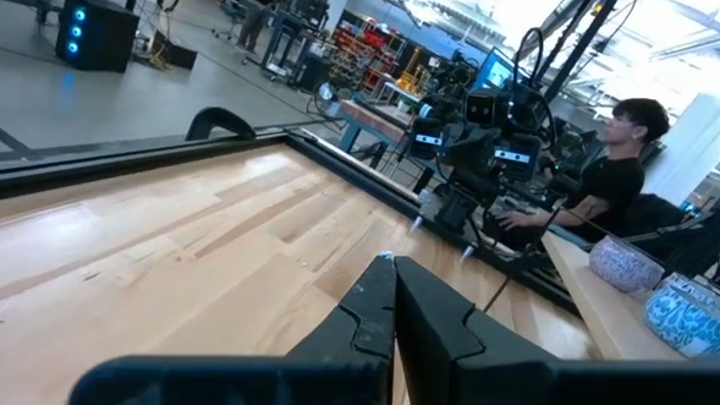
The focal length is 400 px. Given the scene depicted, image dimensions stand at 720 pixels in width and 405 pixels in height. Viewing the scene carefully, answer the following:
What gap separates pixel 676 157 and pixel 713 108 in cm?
51.8

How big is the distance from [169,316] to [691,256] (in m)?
0.79

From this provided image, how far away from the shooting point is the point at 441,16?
4.35 metres

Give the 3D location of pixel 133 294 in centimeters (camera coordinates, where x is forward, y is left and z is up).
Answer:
(31.5, 18.4, -7.5)

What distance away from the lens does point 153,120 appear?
250.8 cm

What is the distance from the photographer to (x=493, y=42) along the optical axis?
422.9cm

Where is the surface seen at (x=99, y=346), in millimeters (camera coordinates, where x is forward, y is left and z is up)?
(262, 178, -98)

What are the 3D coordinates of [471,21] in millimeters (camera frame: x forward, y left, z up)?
(4272, -1188, 1937)

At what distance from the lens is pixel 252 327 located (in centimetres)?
34.7

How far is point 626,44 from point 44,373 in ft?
17.02

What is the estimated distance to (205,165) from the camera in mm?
586

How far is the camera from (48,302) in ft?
0.89

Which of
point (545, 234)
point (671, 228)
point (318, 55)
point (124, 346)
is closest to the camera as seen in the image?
point (124, 346)

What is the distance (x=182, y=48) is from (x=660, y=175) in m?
4.80

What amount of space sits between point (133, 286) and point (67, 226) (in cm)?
8.9

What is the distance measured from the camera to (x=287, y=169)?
2.410 feet

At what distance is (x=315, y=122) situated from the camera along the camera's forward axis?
13.503 feet

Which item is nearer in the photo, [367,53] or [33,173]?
[33,173]

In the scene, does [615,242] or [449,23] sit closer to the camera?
[615,242]

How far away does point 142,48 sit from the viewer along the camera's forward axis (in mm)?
3445

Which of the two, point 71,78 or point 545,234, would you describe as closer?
point 545,234

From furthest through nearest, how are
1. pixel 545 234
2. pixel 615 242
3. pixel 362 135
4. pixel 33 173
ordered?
pixel 362 135 > pixel 545 234 > pixel 615 242 > pixel 33 173

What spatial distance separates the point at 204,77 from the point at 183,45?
1.585ft
